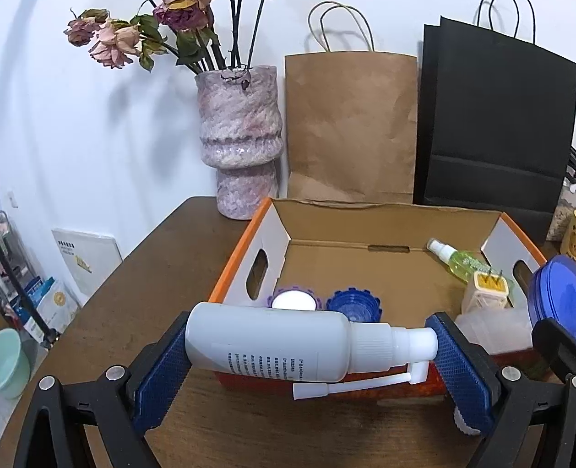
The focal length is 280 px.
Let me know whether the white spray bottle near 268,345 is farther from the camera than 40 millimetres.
Yes

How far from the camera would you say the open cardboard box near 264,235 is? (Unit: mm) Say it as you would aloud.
Three hundred sixteen millimetres

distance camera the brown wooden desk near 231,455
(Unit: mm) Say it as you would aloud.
One hundred fifty-eight millimetres

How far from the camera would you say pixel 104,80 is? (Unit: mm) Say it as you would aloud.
Four hundred eighty-three millimetres

